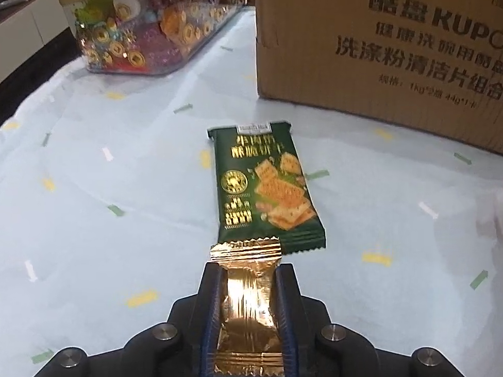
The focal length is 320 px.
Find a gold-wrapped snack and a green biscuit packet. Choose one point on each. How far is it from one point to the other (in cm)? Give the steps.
Gold-wrapped snack: pixel (247, 341), depth ≈ 10.4 cm
Green biscuit packet: pixel (262, 183), depth ≈ 16.5 cm
Difference in the image plane ≈ 5.8 cm
Depth difference = 16.5 - 10.4 = 6.1 cm
Straight-line distance = √(difference in the image plane² + depth difference²) = √(5.8² + 6.1²) = 8.4 cm
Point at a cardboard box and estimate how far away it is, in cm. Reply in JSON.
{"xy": [393, 13], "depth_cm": 14.3}
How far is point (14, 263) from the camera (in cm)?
14.9
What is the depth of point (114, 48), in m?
0.244
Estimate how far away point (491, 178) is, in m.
0.175
